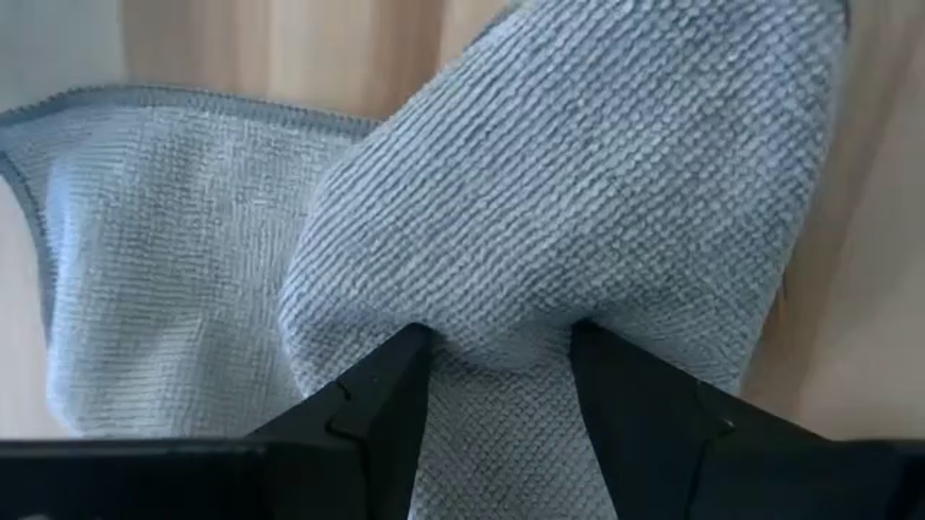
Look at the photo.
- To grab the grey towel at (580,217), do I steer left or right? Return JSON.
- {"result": "right"}
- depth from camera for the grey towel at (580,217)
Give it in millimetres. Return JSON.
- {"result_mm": 93}
